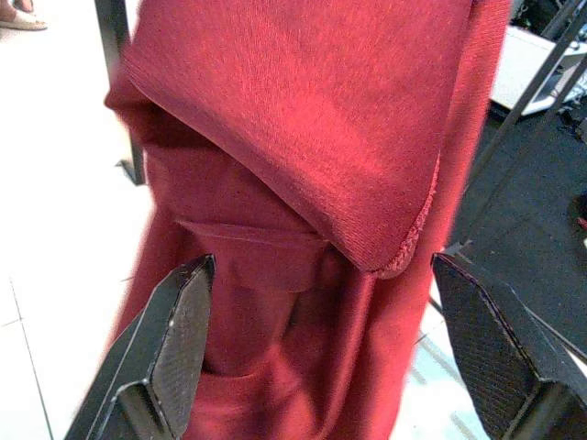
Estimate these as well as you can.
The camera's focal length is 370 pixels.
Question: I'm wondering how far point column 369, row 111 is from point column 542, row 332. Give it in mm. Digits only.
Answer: 65

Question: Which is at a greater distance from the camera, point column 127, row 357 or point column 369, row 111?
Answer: point column 369, row 111

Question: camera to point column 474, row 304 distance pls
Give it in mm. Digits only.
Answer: 86

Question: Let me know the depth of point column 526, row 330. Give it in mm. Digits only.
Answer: 73

